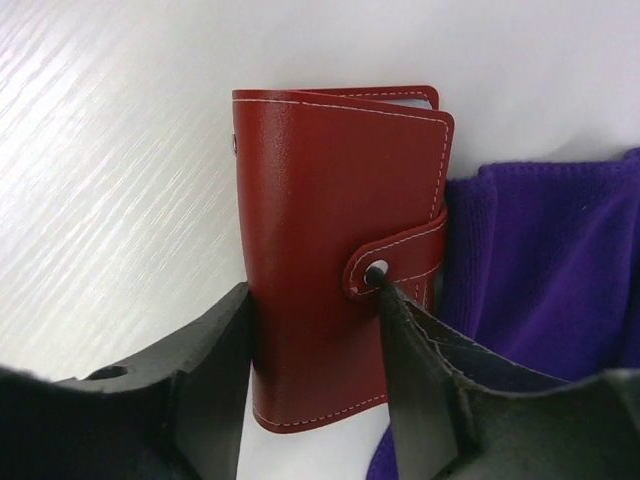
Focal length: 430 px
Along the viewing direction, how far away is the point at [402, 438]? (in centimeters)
Approximately 10.5 cm

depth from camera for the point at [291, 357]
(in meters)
Approximately 0.132 m

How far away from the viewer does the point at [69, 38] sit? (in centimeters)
Approximately 12.9 cm

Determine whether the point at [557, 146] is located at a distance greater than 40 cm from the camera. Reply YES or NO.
NO

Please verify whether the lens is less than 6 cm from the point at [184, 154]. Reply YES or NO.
NO

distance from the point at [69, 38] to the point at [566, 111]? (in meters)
Approximately 0.180 m

